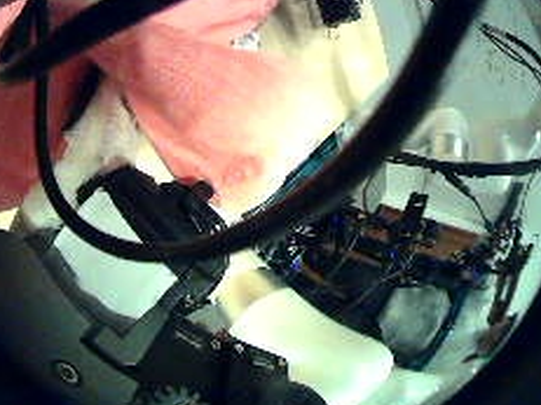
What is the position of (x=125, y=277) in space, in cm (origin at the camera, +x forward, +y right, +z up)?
(20.5, -19.6, -12.6)

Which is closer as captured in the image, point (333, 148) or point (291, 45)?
point (291, 45)

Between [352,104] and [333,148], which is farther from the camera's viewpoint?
[333,148]

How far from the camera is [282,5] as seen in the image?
0.164m

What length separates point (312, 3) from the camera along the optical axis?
190 mm

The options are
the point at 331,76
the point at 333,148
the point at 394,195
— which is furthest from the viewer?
the point at 394,195

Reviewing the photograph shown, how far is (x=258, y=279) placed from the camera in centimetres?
22.5

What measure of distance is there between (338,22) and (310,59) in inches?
3.42

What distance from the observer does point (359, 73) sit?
0.355 meters

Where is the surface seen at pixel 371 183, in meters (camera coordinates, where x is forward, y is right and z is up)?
(1.150, 0.690, 0.089)

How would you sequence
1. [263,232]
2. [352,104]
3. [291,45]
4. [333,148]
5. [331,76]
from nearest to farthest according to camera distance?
[263,232] → [291,45] → [331,76] → [352,104] → [333,148]

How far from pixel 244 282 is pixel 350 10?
42.6 cm

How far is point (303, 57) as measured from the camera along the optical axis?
0.231 meters

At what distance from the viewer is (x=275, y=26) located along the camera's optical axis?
0.580 ft

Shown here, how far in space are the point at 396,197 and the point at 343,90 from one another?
1577 millimetres

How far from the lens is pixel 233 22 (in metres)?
0.133

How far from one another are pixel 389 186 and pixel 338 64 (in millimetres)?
1540

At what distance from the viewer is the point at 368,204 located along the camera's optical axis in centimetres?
126.7

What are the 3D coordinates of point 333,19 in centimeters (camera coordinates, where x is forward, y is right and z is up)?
(18.3, 12.2, 29.0)

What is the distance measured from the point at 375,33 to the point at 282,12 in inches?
18.40

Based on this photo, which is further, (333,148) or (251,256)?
(333,148)

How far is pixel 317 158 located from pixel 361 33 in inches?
15.23

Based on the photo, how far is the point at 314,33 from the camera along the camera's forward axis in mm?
225
